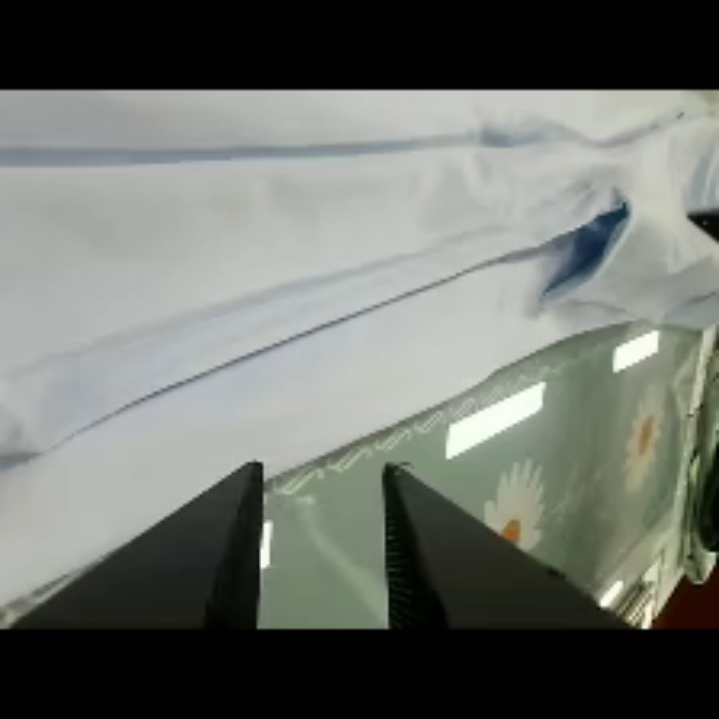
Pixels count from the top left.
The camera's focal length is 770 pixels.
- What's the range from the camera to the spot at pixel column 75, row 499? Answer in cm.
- 22.3 centimeters or so.
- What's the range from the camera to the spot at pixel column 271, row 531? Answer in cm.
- It's roughly 30.0 centimeters from the lens.
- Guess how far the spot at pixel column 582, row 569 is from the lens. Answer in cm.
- The camera is 63.6 centimeters from the spot at pixel column 582, row 569.
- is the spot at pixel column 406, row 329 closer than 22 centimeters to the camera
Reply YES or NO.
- NO.
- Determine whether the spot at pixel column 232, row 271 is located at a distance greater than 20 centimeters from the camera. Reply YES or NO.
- YES.
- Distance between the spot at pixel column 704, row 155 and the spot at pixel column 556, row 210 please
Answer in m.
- Roughly 0.308 meters.
